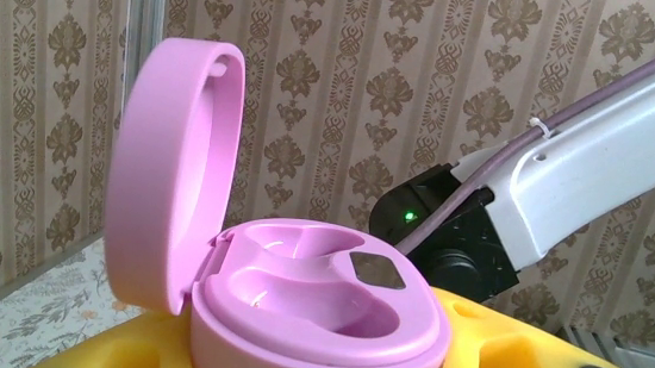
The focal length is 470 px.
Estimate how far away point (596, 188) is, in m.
0.26
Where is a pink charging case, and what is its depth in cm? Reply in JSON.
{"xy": [322, 332], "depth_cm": 5.7}
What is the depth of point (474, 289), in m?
0.24
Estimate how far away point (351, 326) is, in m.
0.07
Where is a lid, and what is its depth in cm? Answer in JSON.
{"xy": [174, 156], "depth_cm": 5.5}
